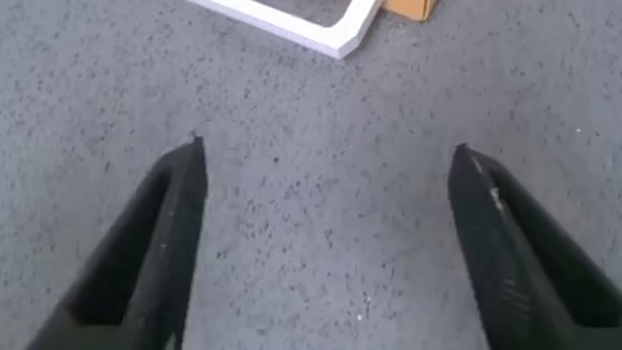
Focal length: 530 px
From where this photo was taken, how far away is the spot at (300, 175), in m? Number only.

0.367

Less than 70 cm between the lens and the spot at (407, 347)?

yep

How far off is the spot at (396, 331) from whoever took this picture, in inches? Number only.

13.0

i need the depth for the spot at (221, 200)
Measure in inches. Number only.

14.6

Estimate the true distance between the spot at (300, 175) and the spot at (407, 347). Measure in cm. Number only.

13.2

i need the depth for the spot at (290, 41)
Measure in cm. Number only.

39.9

